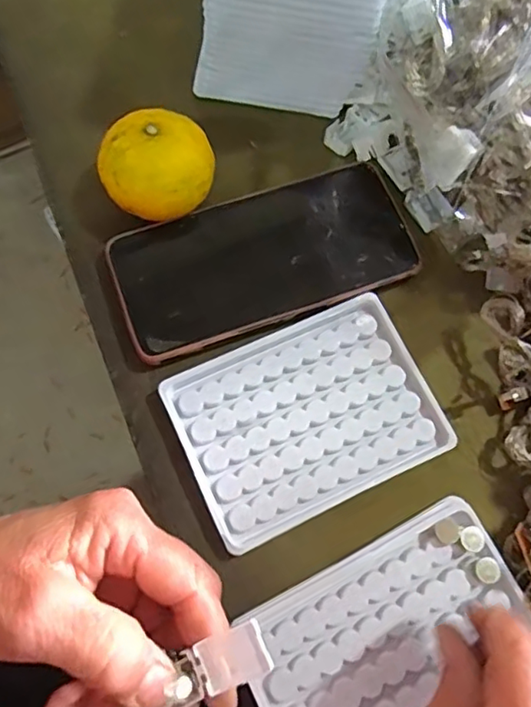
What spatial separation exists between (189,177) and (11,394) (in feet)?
2.79

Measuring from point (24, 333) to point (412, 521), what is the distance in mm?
1004

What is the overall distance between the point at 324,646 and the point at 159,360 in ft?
0.53

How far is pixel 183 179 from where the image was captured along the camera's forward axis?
0.31 meters

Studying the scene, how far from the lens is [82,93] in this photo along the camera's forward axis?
39.3 centimetres

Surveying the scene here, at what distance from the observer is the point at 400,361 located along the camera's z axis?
0.32 meters

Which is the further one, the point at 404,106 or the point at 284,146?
the point at 284,146

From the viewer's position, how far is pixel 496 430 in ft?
1.04

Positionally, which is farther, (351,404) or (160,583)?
(351,404)

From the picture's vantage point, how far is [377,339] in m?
0.32

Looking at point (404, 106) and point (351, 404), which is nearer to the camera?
point (404, 106)

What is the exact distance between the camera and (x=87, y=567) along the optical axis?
0.23 metres

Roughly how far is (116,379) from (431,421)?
171mm

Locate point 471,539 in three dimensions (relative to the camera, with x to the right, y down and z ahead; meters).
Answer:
(0.097, 0.088, 0.280)

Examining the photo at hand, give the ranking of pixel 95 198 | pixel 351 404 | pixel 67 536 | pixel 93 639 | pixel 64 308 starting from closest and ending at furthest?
pixel 93 639 < pixel 67 536 < pixel 351 404 < pixel 95 198 < pixel 64 308

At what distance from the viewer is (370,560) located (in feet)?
0.93

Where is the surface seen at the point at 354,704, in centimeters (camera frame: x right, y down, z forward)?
(3.9, 15.6, 26.3)

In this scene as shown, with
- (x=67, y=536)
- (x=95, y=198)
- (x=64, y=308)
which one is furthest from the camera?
(x=64, y=308)

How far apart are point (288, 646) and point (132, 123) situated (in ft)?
0.91

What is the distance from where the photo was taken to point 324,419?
30.9 centimetres

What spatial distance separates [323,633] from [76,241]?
0.25 m

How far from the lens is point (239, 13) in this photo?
1.008 feet

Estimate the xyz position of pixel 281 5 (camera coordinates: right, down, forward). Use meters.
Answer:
(0.008, -0.180, 0.300)
